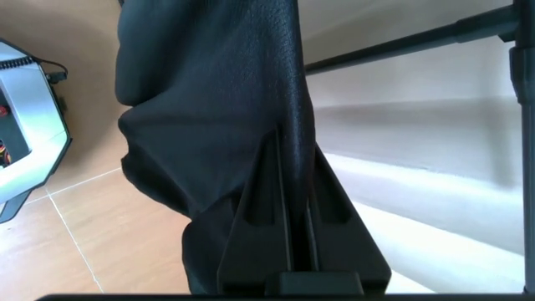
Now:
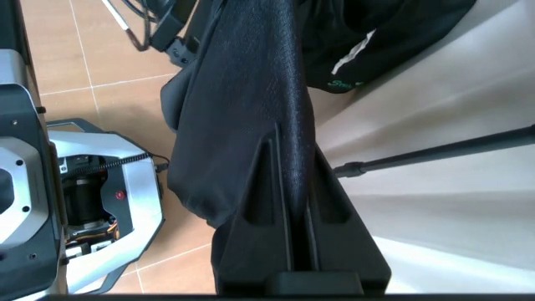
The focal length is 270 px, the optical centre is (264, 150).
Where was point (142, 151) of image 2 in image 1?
[22, 55]
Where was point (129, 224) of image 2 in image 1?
[22, 146]
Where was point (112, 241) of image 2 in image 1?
[4, 166]
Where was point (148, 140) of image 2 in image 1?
[31, 40]
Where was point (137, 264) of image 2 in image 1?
[47, 189]
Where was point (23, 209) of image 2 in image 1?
out of view
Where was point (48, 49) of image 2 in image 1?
out of view
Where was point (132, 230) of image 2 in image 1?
[29, 152]
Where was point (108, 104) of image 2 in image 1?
out of view
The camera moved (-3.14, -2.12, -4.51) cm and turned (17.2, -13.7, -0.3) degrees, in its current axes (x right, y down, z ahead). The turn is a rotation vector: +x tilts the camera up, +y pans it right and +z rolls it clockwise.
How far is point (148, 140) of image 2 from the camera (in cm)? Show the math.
Same point in image 1: (31, 40)
Lens distortion: small
With the camera's turn undone = (31, 40) rotated by (-17.2, 13.7, 0.3) degrees = (136, 135)
Disparity in x = 136 - 148 = -12 px
Pixels from centre = 136 - 264 = -128 px
Depth = (focal length * move right - pixels from centre * move ahead) / disparity = (270 * (-3.14) - (-128) * (-4.51)) / (-12) = (-847.8 - 577.28) / (-12) = -1425.08 / (-12) = 118.8 cm
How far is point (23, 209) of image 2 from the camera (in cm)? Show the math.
Same point in image 1: out of view, so can't triangulate
Depth ~ 33.7 cm
